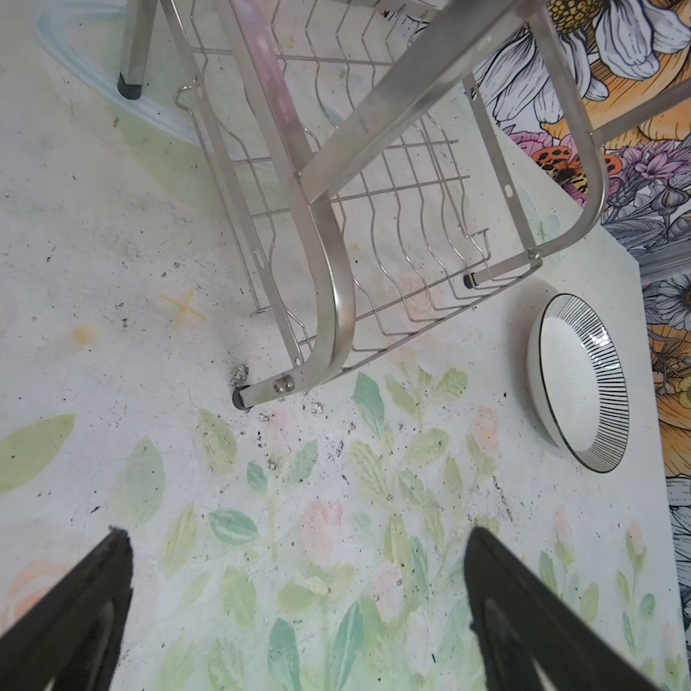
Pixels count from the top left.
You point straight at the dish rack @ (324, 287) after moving 8 mm right and 34 mm up.
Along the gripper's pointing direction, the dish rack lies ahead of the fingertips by 84 mm.
